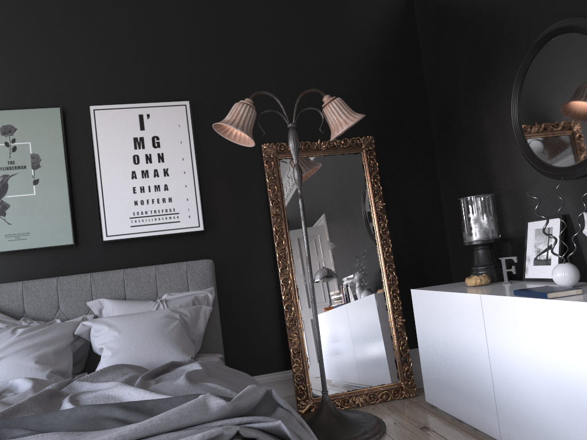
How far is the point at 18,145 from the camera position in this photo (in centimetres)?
379

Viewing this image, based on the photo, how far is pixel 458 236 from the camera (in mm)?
4324

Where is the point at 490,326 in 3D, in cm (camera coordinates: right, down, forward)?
(111, 54, 287)

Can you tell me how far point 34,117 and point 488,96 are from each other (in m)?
3.38

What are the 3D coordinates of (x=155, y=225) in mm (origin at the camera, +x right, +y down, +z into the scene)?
(-1076, -37, 3950)

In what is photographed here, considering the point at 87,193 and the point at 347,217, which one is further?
the point at 347,217

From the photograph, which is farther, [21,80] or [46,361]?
[21,80]

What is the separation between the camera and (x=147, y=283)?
12.4ft

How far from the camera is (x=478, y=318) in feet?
9.79

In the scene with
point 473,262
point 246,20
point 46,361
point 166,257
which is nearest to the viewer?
point 46,361

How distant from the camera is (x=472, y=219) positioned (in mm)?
3611

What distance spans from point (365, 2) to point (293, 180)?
5.84ft

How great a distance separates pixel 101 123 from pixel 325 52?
1972mm

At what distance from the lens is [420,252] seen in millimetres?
4457

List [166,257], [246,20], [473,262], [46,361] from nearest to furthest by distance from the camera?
1. [46,361]
2. [473,262]
3. [166,257]
4. [246,20]

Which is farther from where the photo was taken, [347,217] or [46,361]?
[347,217]

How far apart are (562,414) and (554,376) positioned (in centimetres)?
18

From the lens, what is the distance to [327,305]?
4.09 metres

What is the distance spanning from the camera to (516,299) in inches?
103

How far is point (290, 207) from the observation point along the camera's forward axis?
417 centimetres

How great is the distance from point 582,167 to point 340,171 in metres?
1.90

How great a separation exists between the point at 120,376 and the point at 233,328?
141 centimetres

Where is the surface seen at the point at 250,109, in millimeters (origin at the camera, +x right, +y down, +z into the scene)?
(-296, -827, 3473)
